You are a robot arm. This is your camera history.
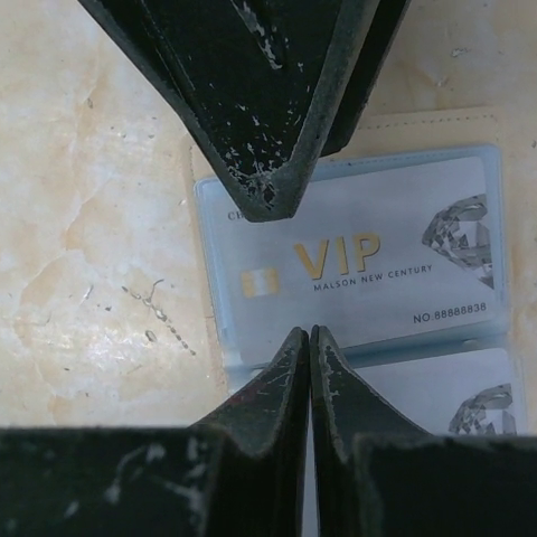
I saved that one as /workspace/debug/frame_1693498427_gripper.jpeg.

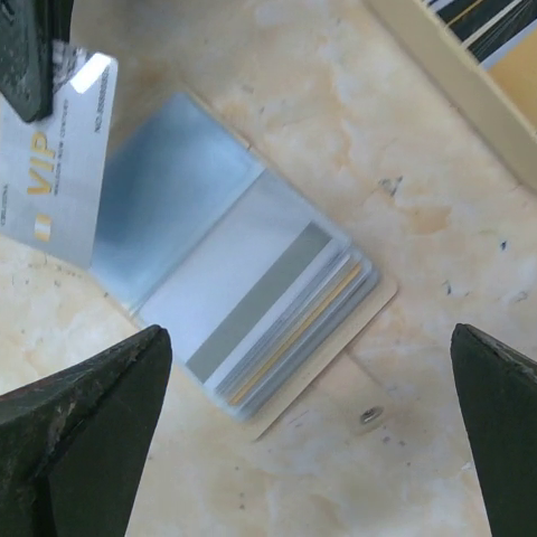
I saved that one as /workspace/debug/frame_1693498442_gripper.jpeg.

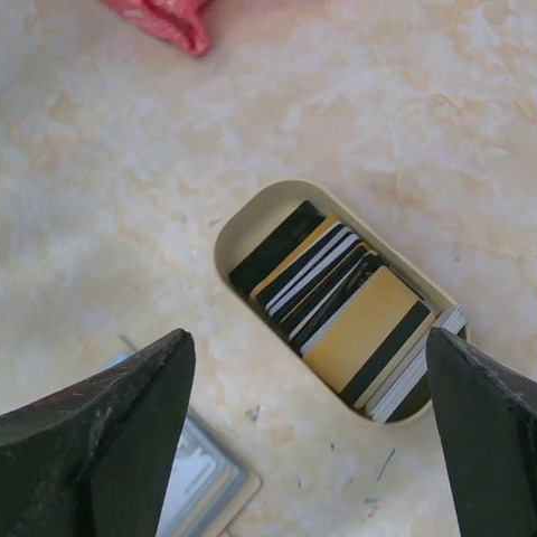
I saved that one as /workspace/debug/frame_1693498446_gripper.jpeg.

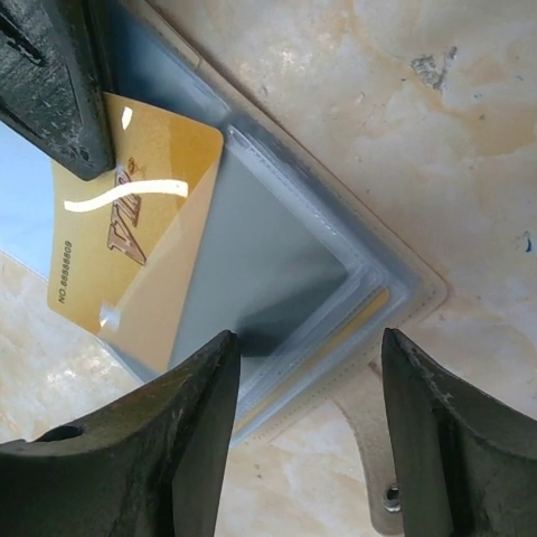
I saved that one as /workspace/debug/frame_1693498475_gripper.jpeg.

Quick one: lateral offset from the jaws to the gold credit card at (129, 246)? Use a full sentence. To be in line with the gold credit card at (129, 246), the fingertips should slide 57 millimeters left.
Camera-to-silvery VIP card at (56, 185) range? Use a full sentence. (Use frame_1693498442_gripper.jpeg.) The depth at the silvery VIP card at (56, 185) is 196 millimeters.
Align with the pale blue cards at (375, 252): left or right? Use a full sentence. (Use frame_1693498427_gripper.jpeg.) Horizontally, the pale blue cards at (375, 252) are offset from the gripper to the right.
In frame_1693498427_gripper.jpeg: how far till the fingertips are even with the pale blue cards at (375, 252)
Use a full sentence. Moving straight along its axis, the tool tip reaches the level of the pale blue cards at (375, 252) after 23 millimeters.
